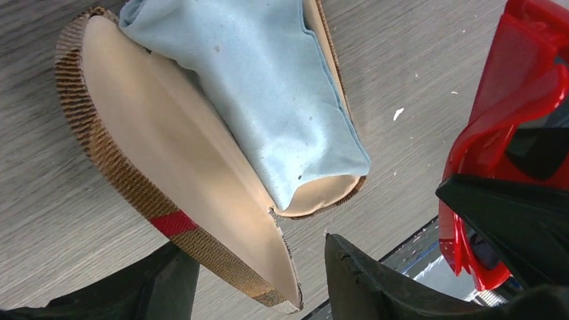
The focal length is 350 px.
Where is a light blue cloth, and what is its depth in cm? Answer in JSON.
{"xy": [244, 41], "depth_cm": 13.0}
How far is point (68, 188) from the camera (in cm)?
14.2
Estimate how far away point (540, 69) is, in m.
0.086
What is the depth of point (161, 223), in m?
0.093
